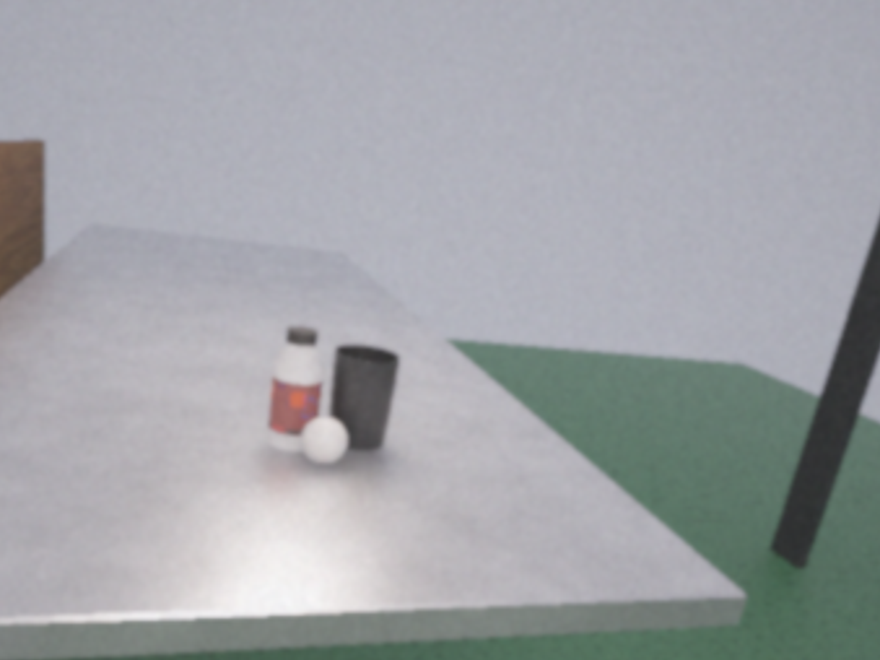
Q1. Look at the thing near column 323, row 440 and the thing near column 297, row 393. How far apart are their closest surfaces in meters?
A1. 0.008 m

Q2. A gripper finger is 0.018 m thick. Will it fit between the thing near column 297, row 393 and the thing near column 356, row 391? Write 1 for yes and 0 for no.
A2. 0

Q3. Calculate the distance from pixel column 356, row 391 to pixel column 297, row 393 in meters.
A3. 0.058 m

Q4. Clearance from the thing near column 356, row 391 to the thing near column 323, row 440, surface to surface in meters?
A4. 0.020 m

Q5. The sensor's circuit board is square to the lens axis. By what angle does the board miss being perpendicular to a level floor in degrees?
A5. 12 degrees

